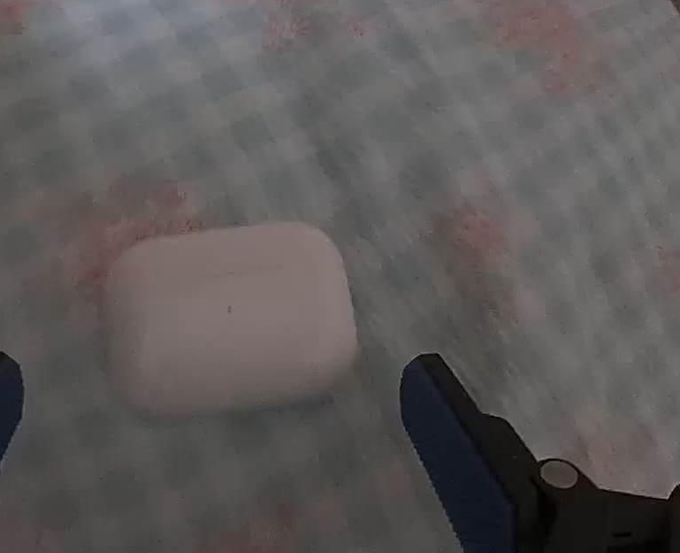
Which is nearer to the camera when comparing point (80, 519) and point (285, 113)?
point (80, 519)

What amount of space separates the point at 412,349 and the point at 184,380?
2.31 inches

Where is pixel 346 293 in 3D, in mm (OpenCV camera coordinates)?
(2, 4, 131)

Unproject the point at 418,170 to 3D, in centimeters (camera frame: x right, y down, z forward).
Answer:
(2.3, -3.0, 15.4)

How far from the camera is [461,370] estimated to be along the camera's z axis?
0.469ft

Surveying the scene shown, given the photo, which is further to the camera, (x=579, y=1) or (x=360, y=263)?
(x=579, y=1)

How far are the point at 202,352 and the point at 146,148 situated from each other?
60 millimetres

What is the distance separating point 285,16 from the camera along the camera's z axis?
15.8 cm

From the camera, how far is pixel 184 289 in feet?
0.40

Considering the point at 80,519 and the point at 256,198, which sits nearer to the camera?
the point at 80,519

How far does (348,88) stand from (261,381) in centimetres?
8.9

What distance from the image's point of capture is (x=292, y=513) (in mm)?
126

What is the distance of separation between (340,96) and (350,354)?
2.95 inches

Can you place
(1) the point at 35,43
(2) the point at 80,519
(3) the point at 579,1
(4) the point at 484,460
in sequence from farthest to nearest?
(3) the point at 579,1, (1) the point at 35,43, (2) the point at 80,519, (4) the point at 484,460

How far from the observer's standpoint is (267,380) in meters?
0.12

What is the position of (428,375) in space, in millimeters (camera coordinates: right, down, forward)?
(18, 19, 104)

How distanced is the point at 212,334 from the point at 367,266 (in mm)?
46

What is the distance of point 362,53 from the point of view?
6.31 inches

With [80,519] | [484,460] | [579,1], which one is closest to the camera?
[484,460]

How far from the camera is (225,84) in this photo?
14.8 centimetres

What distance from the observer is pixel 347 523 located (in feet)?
0.42

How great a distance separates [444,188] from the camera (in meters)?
0.15

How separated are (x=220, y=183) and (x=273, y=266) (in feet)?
0.10
